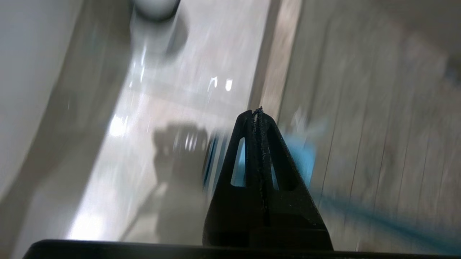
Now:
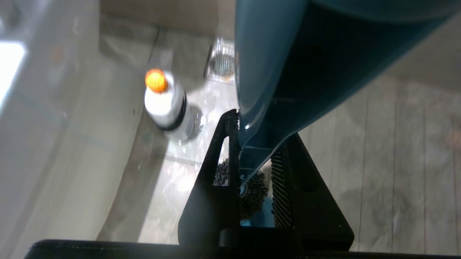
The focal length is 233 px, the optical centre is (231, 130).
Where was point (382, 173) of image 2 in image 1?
[378, 128]
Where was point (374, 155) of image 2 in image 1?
[374, 109]
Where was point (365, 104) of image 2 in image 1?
[375, 51]
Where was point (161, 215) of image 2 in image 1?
[119, 164]
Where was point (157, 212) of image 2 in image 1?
[112, 159]
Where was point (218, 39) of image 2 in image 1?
out of view
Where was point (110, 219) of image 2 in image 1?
[27, 168]
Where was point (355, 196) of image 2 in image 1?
[352, 150]
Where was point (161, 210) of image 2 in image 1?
[118, 157]
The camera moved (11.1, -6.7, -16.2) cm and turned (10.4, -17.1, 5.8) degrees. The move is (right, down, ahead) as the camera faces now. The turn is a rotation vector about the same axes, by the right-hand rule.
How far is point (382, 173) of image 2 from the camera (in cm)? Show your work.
Same point in image 1: (378, 128)
Lens distortion: small
Without the rotation = (378, 128) rotated by (-10.4, 17.1, -5.8) degrees = (506, 153)
Parallax in x = 506 - 382 = 124 px
Pixels from centre = 506 - 231 = 275 px
Depth = (focal length * move right - pixels from centre * move ahead) / parallax = (233 * 11.1 - 275 * (-16.2)) / 124 = (2586.3 - (-4455)) / 124 = 7041.3 / 124 = 56.8 cm
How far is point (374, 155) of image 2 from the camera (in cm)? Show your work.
Same point in image 1: (374, 109)
Lens distortion: small
Without the rotation = (374, 109) rotated by (-10.4, 17.1, -5.8) degrees = (492, 129)
Parallax in x = 492 - 374 = 118 px
Pixels from centre = 492 - 231 = 261 px
Depth = (focal length * move right - pixels from centre * move ahead) / parallax = (233 * 11.1 - 261 * (-16.2)) / 118 = (2586.3 - (-4228.2)) / 118 = 6814.5 / 118 = 57.8 cm
